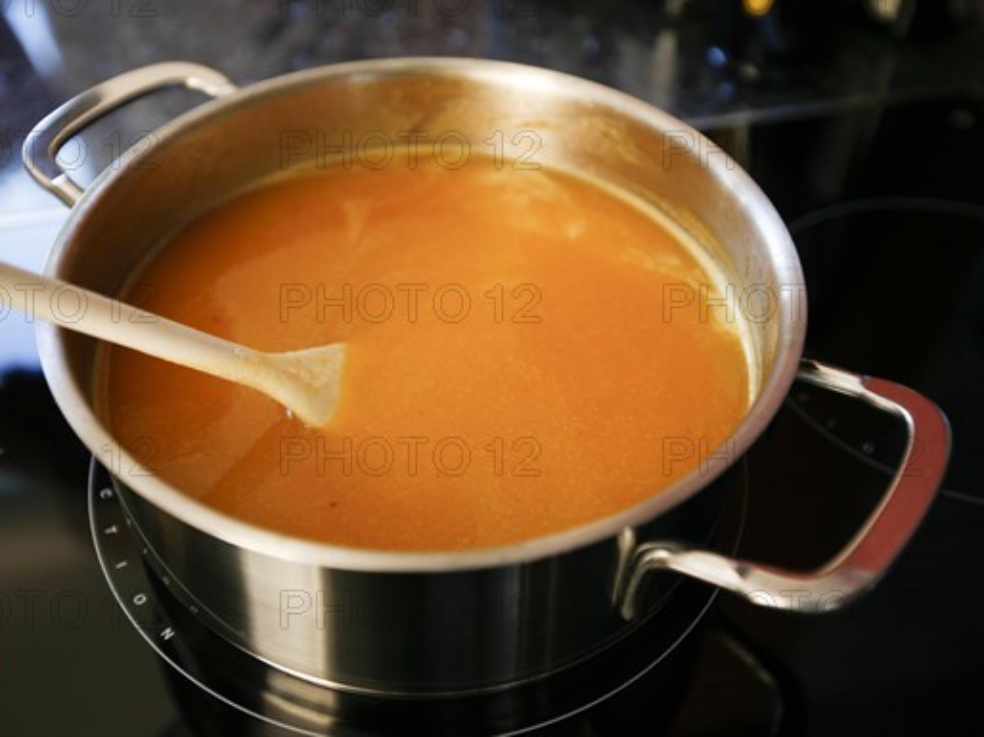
**Question:** Find the depth of the pot rim. [m]
**Answer:** 0.498 m

**Question:** How much depth separates the pot handle located at (858, 548) from the spoon head located at (309, 381)? [m]
**Answer:** 0.096 m

**Question:** How far is the spot at pixel (538, 318) from where the picture was taken? [m]
**Answer:** 0.683 m

